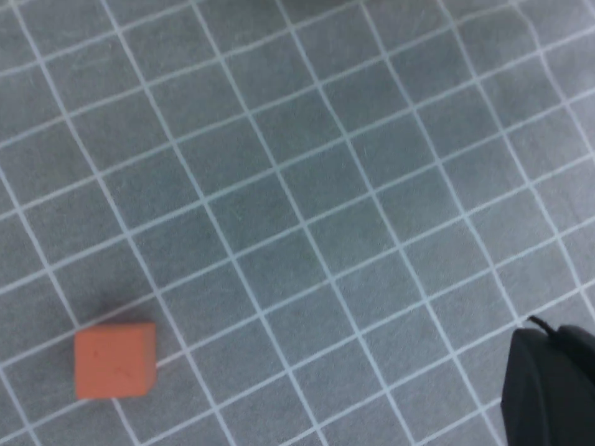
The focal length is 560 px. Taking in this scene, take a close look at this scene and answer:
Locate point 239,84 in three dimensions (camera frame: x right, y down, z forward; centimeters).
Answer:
(-3.6, -8.7, 35.7)

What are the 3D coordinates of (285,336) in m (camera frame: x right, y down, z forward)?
(-0.007, 0.070, 0.345)

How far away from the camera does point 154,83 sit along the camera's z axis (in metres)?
0.352

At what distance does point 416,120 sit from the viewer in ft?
1.207

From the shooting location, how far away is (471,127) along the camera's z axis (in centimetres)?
37.2

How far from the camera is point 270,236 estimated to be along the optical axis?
0.350 m

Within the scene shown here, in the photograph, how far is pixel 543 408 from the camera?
0.289 ft

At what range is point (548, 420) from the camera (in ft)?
0.280

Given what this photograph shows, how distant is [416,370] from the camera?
0.351 metres

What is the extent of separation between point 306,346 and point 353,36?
7.95 inches

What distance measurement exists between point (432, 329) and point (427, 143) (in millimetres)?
122

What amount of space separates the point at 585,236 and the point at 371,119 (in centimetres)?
16.5

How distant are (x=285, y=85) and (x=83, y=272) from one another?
0.167m

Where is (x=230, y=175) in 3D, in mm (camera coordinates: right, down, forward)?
(-41, -30, 351)

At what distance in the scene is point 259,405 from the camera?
340 mm

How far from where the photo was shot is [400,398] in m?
0.348

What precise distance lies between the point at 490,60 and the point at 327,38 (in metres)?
0.112

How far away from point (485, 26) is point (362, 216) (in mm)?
158
